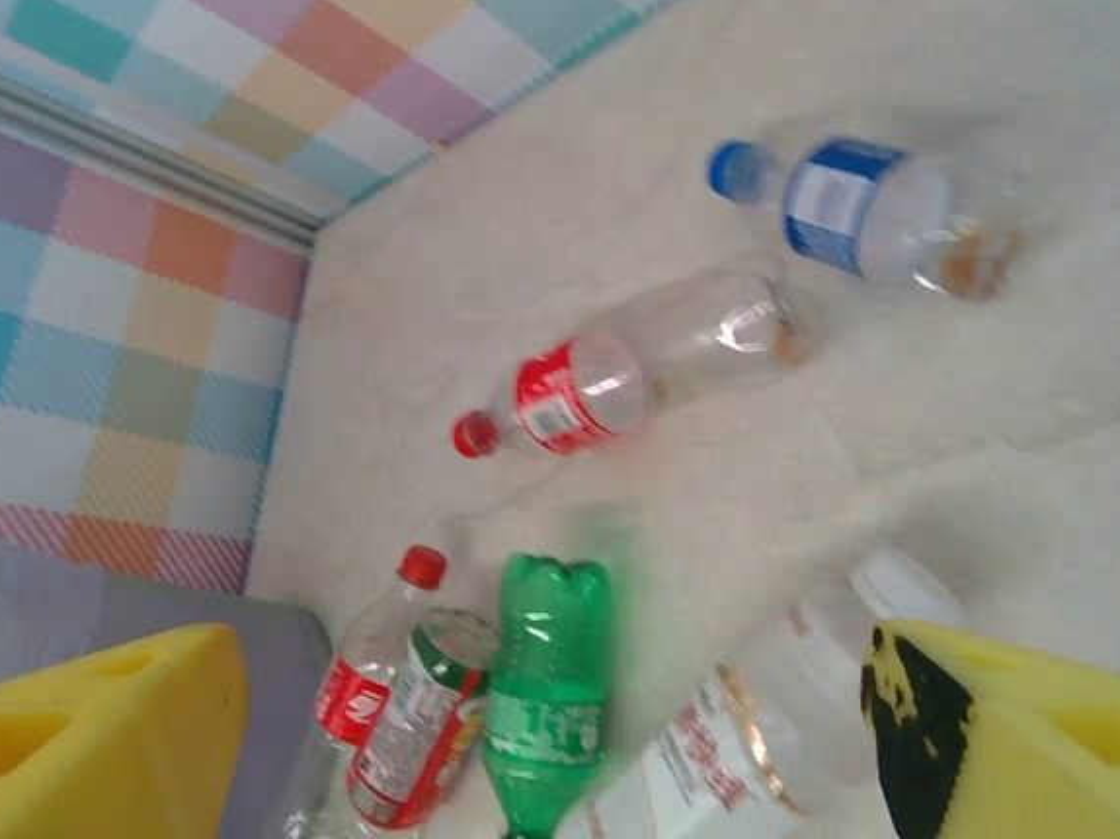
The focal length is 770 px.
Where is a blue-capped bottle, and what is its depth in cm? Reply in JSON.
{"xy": [884, 213], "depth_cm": 30.8}
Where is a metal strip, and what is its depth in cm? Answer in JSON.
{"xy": [147, 157], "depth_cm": 81.5}
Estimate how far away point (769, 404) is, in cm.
38.7
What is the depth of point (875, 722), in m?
0.091
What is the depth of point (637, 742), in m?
0.387
